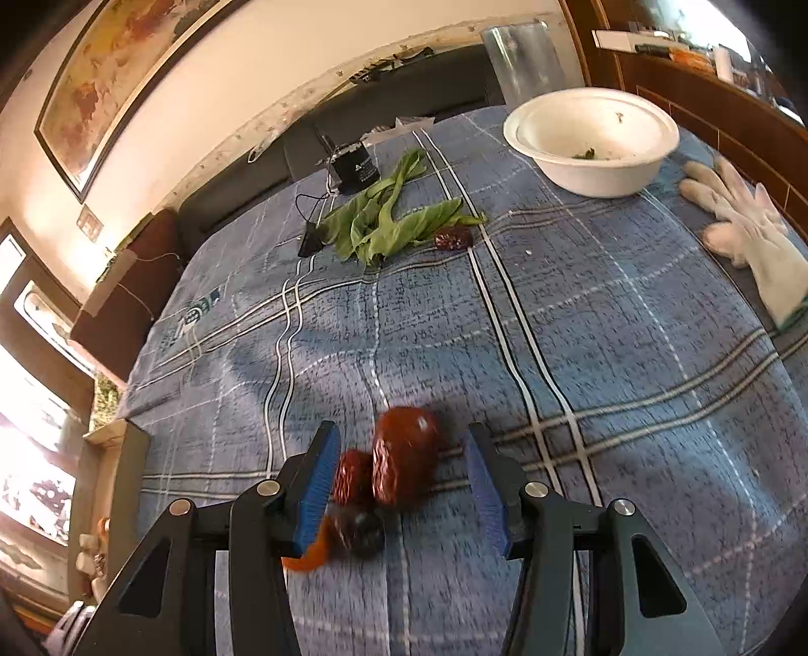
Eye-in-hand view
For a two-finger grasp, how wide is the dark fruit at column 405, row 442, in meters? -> 0.027 meters
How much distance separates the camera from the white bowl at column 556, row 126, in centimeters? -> 20.4 centimeters
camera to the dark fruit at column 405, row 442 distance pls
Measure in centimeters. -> 12.6 centimeters
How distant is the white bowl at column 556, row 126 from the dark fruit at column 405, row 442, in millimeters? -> 294 millimeters
